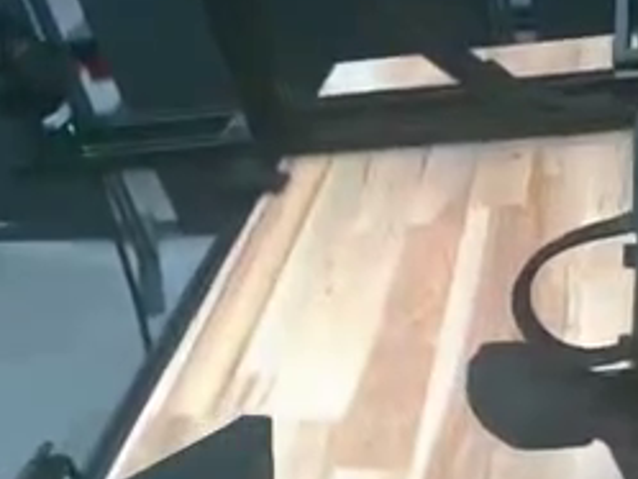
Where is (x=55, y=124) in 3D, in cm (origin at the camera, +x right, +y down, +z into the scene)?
(-24.3, -10.6, 83.3)

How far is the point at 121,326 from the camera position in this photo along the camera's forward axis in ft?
6.249

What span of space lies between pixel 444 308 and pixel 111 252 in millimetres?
1725

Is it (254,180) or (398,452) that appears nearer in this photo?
(398,452)

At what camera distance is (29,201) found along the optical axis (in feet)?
7.573

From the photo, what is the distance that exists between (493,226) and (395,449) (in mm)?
205

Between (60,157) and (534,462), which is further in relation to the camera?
(60,157)

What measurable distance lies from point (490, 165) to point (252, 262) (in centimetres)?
20.2

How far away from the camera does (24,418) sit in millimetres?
1743

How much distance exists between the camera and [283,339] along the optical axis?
1.821 ft

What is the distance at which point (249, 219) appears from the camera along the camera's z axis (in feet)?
2.263

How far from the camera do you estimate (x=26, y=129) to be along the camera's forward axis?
2.719 feet

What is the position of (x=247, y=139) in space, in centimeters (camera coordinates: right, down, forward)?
(-6.0, -8.7, 76.0)

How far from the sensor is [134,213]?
1981 mm

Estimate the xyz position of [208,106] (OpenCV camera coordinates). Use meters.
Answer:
(-0.102, -0.126, 0.834)

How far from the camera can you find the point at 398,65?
0.822 m

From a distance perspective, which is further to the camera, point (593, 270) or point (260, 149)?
point (260, 149)

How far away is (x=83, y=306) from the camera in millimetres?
2013

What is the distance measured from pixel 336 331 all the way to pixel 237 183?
0.237 m

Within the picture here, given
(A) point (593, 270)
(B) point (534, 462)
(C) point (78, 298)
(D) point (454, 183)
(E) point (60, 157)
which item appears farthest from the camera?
(C) point (78, 298)

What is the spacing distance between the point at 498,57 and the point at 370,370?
41.5 cm

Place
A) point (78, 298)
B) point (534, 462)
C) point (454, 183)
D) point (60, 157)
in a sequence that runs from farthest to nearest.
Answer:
1. point (78, 298)
2. point (60, 157)
3. point (454, 183)
4. point (534, 462)

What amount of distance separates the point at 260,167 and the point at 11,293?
1573mm
